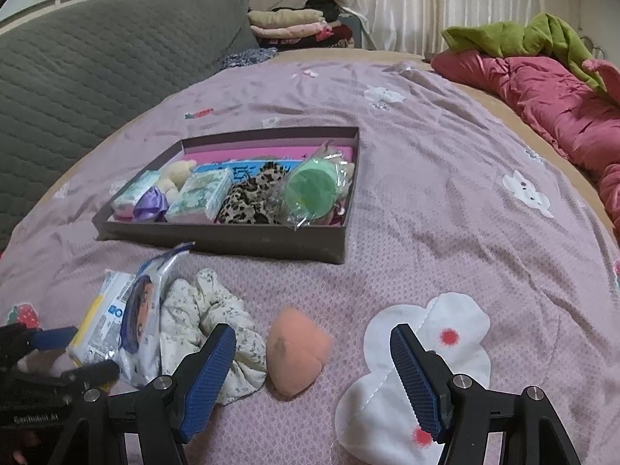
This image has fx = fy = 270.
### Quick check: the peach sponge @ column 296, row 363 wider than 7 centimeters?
no

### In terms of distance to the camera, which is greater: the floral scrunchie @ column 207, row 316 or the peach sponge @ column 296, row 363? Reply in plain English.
The floral scrunchie is deeper.

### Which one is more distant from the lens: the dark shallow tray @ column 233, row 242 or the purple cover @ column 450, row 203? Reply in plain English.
Looks like the purple cover.

